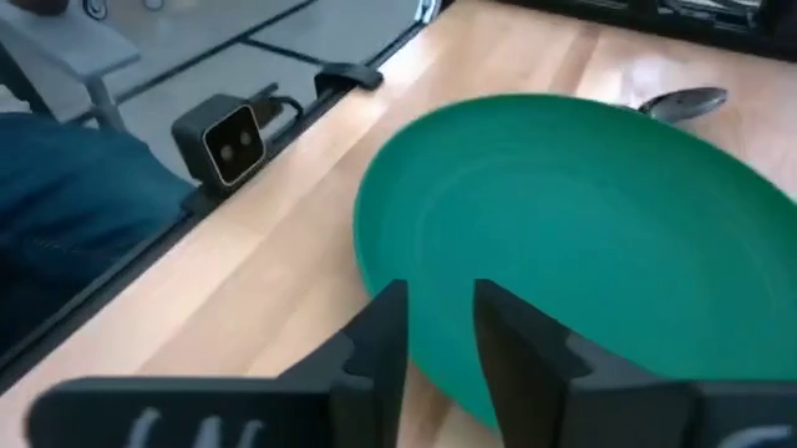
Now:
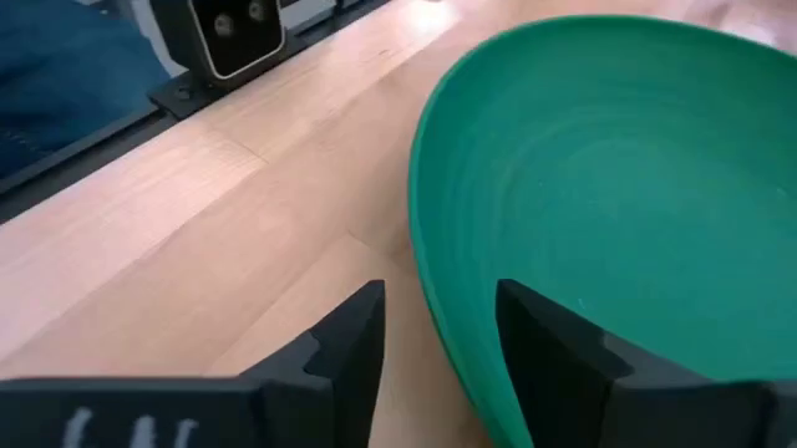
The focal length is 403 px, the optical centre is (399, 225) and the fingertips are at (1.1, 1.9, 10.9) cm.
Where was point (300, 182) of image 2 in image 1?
[290, 244]
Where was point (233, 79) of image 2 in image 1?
[236, 184]
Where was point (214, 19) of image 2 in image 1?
[221, 149]
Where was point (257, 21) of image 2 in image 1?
[246, 145]
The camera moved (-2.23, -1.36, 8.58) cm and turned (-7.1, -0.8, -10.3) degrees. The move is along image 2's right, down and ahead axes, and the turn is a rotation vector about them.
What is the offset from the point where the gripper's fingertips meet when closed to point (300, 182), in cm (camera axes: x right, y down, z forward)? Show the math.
Match in image 1: (290, 244)
Lens distortion: small
Without the rotation = (290, 244) rotated by (7.1, 0.8, 10.3) degrees = (298, 175)
Disparity in y = 175 - 182 = -7 px, too small to triangulate
Depth by eye ~ 17.6 cm
Right of the camera = (x - centre x) * depth / focal length = (300 - 399) * 17.6 / 403 = -4.3 cm
Down from the camera = (y - centre y) * depth / focal length = (182 - 225) * 17.6 / 403 = -1.9 cm
From the fingertips = (right, down, depth) - fingertips = (-4.3, -1.9, 17.6) - (1.1, 1.9, 10.9) = (-5.4, -3.8, 6.7) cm
Would the fingertips close on that exact spot? no
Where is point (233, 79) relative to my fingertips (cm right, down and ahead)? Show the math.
Match in image 1: (236, 184)
Lens distortion: small
Without the rotation = (236, 184) rotated by (7.1, 0.8, 10.3) degrees = (253, 104)
Disparity in y = 104 - 79 = 25 px
Pixels from centre = 104 - 225 = -121 px
Depth = (focal length * move down - pixels from centre * move ahead) / disparity = (403 * (-1.36) - (-121) * 8.58) / 25 = (-548.08 - (-1038.18)) / 25 = 490.1 / 25 = 19.6 cm
Right of the camera = (x - centre x) * depth / focal length = (233 - 399) * 19.6 / 403 = -8.1 cm
Down from the camera = (y - centre y) * depth / focal length = (79 - 225) * 19.6 / 403 = -7.1 cm
From the fingertips = (right, down, depth) - fingertips = (-8.1, -7.1, 19.6) - (1.1, 1.9, 10.9) = (-9.2, -9.0, 8.7) cm
Would the fingertips close on that exact spot? no
